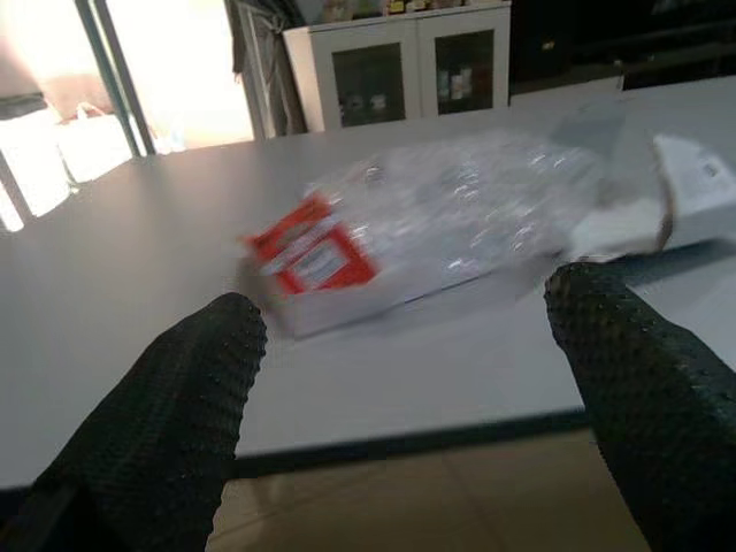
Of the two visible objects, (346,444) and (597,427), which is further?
(346,444)

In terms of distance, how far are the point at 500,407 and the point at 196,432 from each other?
0.160 m

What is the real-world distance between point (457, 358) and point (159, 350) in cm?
17.7

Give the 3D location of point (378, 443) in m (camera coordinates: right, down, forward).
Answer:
(0.003, 0.069, 0.190)

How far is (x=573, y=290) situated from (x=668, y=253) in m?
0.255

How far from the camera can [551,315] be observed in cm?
9.9

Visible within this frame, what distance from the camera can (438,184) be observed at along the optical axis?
0.313 m

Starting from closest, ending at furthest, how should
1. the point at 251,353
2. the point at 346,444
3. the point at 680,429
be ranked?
1. the point at 680,429
2. the point at 251,353
3. the point at 346,444

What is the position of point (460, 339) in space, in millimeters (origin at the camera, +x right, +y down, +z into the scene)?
(46, 34, 243)

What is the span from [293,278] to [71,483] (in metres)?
0.204

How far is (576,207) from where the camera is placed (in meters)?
0.299

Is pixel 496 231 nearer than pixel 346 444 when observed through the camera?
No

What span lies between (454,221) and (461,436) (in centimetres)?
13.3

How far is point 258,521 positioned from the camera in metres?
0.910

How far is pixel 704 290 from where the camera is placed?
25.9 centimetres

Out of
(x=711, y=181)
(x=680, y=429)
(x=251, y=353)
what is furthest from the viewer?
(x=711, y=181)

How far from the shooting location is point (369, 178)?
342 millimetres

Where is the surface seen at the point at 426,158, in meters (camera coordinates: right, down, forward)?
(0.040, -0.087, 0.342)

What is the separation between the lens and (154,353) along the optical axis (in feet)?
0.241

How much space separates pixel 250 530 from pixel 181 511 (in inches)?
38.31

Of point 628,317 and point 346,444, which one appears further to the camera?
point 346,444

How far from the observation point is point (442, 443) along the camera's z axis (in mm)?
191

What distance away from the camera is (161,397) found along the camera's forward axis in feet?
0.211
